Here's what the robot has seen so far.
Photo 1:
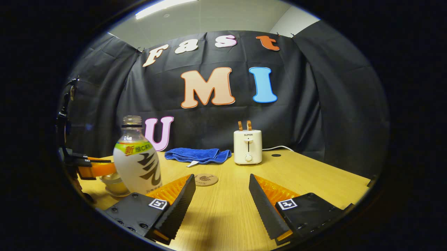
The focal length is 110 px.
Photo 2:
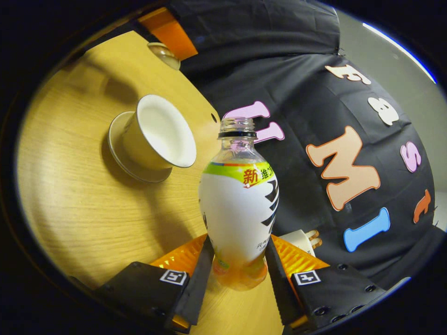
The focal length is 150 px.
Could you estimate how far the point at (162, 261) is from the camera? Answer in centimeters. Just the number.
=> 8.3
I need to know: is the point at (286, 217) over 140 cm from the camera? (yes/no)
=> no
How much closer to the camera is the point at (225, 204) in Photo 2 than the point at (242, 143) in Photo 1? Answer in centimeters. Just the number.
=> 39.8
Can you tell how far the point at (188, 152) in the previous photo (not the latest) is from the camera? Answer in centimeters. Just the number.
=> 63.5
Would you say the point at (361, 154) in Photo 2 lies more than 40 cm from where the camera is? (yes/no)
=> yes
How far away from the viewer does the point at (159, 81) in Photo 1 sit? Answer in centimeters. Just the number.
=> 75.9
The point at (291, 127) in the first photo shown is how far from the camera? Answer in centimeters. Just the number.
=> 69.4
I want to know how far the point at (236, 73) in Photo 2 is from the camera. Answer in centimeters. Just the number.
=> 81.0
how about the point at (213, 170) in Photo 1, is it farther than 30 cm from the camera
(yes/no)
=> yes
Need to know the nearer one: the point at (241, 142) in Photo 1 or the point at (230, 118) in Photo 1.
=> point at (241, 142) in Photo 1
